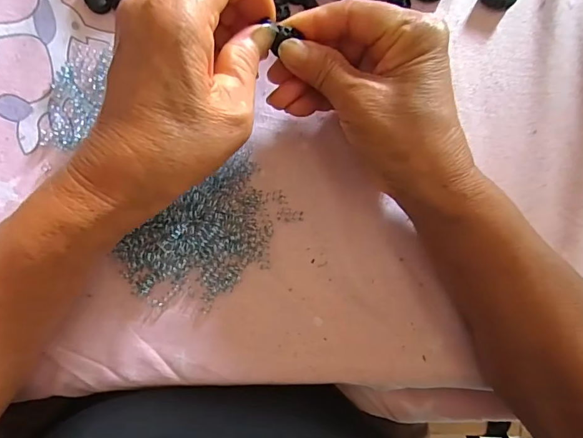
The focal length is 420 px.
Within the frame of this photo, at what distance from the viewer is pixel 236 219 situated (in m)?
0.270

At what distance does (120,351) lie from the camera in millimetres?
263

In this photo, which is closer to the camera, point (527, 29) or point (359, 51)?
point (359, 51)

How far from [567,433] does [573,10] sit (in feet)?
0.927

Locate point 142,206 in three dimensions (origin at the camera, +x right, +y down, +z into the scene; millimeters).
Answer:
(-71, -6, 195)

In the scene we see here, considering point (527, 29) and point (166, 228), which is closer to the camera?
point (166, 228)

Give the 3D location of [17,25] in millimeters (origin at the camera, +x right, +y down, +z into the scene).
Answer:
(-176, -123, 268)

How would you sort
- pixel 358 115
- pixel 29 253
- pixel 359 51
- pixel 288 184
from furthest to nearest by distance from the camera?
pixel 288 184
pixel 359 51
pixel 358 115
pixel 29 253

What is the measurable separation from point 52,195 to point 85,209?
0.68 inches

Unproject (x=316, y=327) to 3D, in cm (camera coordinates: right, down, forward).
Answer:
(1.6, 7.4, 27.9)

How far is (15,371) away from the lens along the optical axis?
211 millimetres

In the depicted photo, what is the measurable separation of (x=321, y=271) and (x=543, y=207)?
165 mm

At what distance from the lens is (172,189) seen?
0.196 m

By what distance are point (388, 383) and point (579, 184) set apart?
19.5 centimetres

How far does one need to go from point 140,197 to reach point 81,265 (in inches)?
1.85

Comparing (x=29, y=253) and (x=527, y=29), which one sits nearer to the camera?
(x=29, y=253)

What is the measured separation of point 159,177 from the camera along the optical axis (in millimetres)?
189

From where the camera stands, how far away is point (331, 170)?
0.286 m

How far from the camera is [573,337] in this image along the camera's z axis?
229mm

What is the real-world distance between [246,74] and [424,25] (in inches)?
3.67

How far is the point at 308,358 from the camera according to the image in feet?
0.910

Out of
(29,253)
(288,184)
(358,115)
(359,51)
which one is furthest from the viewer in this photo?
(288,184)

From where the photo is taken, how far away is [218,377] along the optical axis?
27.0cm
